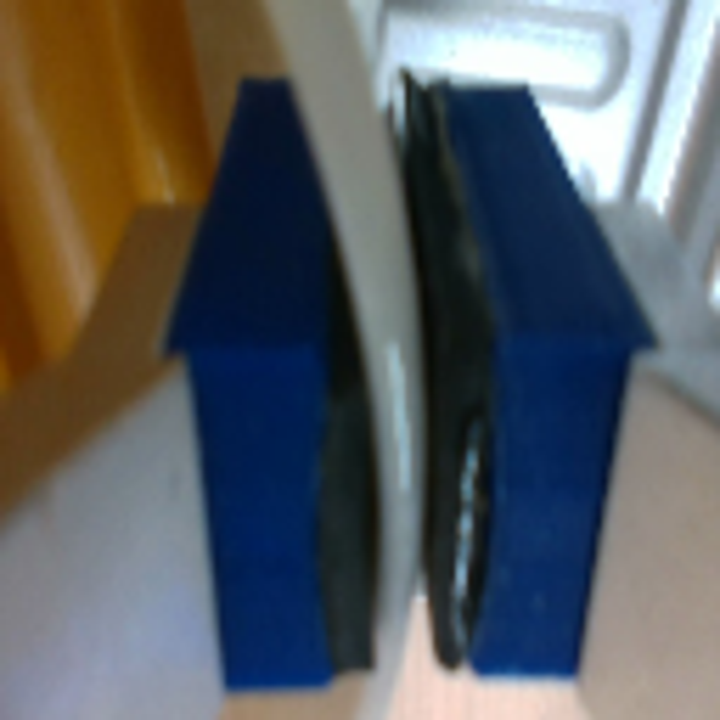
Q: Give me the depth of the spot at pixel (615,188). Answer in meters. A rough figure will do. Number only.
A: 0.23
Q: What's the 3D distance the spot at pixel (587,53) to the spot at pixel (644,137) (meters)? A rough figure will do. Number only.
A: 0.03
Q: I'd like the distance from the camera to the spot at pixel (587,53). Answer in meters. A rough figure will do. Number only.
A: 0.22
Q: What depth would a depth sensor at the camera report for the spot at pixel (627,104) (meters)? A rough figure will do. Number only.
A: 0.22
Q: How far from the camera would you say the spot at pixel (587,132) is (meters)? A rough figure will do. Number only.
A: 0.22
